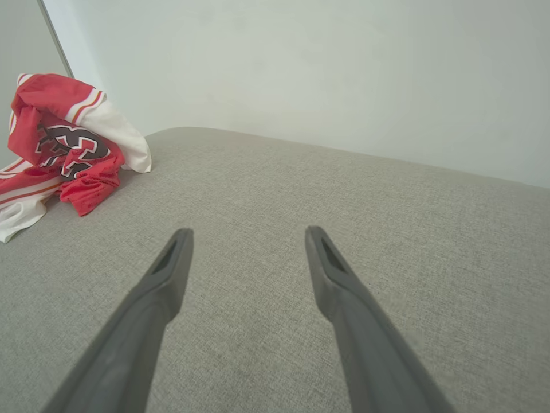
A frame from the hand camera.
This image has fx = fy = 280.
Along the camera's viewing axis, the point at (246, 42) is 592 mm out.
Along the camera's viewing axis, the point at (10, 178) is 301 mm out.
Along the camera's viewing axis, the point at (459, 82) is 426 mm out.
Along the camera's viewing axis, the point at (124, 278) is 221 mm out.
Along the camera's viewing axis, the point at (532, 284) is 181 mm out.
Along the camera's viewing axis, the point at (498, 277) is 188 mm out.
